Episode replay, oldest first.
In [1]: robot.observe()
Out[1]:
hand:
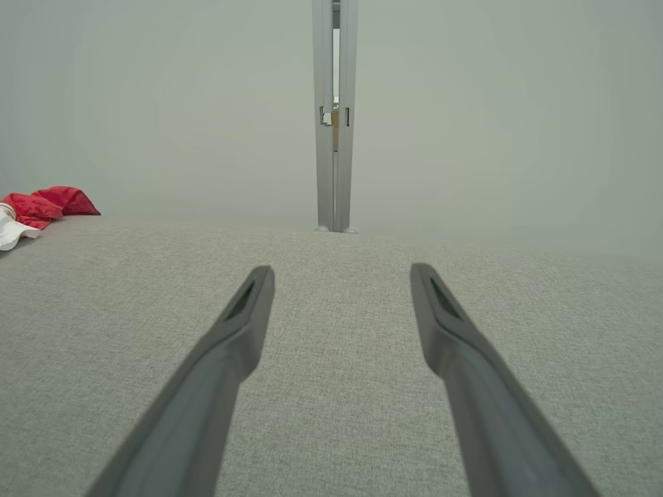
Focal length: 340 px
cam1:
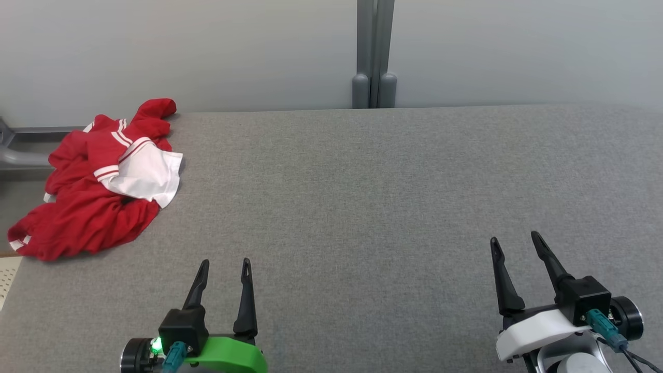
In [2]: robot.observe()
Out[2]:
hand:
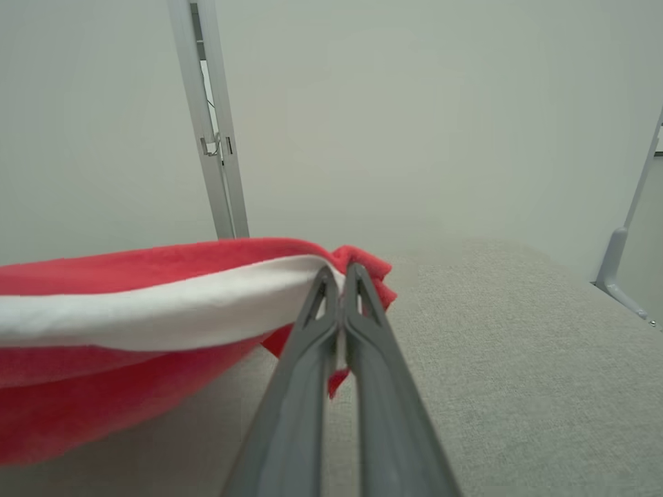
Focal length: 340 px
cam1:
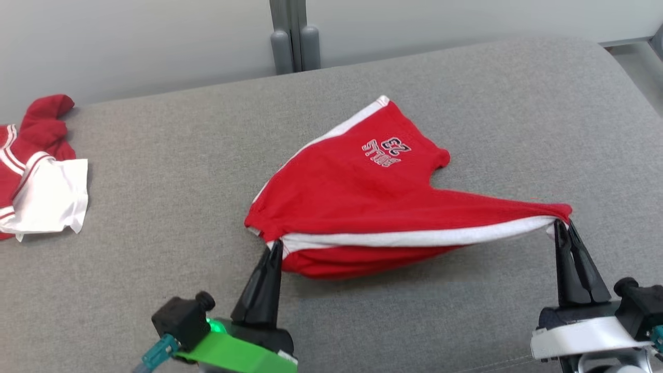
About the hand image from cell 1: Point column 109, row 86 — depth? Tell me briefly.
About 29.2 inches.

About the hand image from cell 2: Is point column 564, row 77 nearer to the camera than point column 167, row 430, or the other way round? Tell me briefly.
Looks like point column 167, row 430.

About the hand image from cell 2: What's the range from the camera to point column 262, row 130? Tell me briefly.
It's about 28.2 inches away.

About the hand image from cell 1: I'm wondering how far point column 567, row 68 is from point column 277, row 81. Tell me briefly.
Just about 21.0 inches.

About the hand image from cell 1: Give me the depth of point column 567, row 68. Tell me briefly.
Roughly 23.1 inches from the viewpoint.

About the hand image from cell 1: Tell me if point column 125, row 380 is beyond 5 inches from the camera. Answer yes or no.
yes

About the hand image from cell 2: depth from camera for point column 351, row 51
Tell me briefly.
The camera is 26.3 inches from point column 351, row 51.

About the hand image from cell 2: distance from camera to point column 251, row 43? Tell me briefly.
Point column 251, row 43 sits about 25.5 inches away.

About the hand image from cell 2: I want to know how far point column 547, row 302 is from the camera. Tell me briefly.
The depth is 15.1 inches.

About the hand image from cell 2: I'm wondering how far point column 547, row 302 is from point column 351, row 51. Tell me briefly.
Around 22.4 inches, point to point.

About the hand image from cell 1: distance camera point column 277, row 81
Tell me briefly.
The depth is 26.8 inches.

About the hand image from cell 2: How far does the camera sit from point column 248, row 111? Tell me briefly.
About 27.5 inches.

